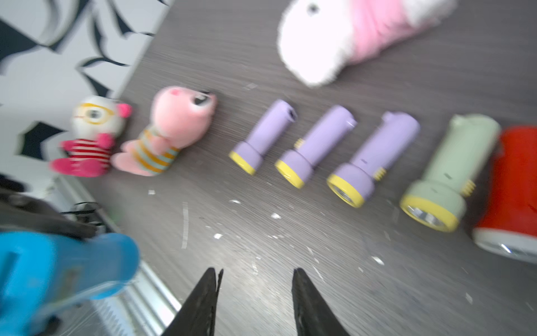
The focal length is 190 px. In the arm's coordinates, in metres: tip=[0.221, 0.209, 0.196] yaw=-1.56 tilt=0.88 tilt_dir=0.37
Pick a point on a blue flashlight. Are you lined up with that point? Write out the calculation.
Blue flashlight: at (57, 271)
Spot straight below the gripper: (313, 255)
Offset right in the picture ≈ -0.076 m
Offset up in the picture ≈ 0.003 m
Picture right, in the arm's axes = (cos(yaw), sin(yaw)) = (cos(-1.56), sin(-1.56)) = (0.011, -1.000)
Picture up, in the arm's axes = (-sin(yaw), cos(yaw)) = (1.000, 0.011)
Move = offset right × picture right + offset up × picture up = -0.076 × (0.011, -1.000) + 0.003 × (1.000, 0.011) = (0.002, 0.076) m
New position = tip + move = (0.221, 0.209) + (0.002, 0.076) = (0.223, 0.285) m
Distance to move = √(0.002² + 0.076²) = 0.076 m
Lined up (within 0.02 m)? 0.076 ≥ 0.02, so no
